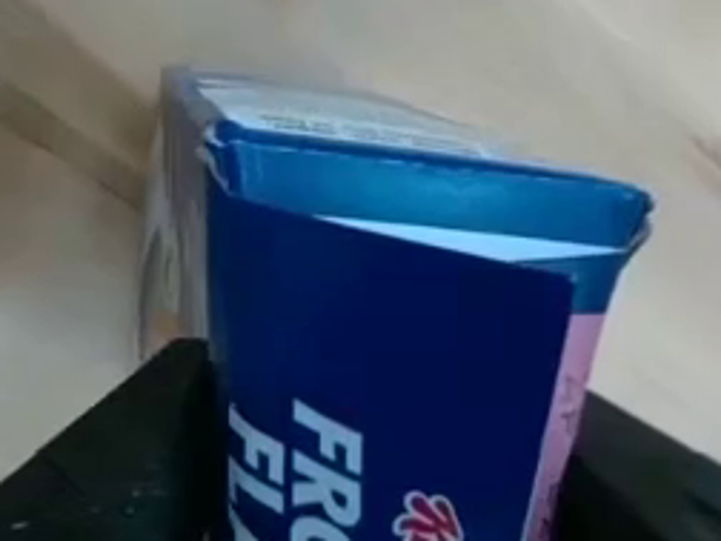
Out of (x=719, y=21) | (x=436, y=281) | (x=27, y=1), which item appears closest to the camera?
(x=436, y=281)

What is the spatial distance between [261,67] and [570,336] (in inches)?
5.42

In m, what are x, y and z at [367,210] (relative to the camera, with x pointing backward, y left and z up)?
(-0.077, 0.000, 0.005)

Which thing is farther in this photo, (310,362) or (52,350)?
(52,350)

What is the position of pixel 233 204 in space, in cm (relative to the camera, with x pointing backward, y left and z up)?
(-7.5, 1.1, 0.5)

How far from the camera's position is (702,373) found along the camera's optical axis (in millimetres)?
240

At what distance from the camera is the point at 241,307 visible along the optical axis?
0.077 meters

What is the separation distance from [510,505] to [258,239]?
0.030m

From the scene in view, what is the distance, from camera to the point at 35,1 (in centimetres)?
18.5

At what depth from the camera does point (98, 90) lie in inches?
7.58

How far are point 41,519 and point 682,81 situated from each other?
0.636 feet

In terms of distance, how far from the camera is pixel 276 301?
7.7 cm

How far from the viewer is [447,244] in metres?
0.077

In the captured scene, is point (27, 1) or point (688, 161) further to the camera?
point (688, 161)

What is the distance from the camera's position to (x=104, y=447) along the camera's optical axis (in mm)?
75

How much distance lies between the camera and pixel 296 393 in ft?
0.257

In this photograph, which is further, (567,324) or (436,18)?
(436,18)

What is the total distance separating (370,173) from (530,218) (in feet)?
0.046

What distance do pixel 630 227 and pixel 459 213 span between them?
0.015 metres

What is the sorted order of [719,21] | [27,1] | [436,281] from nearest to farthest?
1. [436,281]
2. [27,1]
3. [719,21]

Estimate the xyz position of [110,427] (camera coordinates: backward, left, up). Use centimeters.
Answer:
(-7.9, 2.2, -1.3)

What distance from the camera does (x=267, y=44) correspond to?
19.8 cm
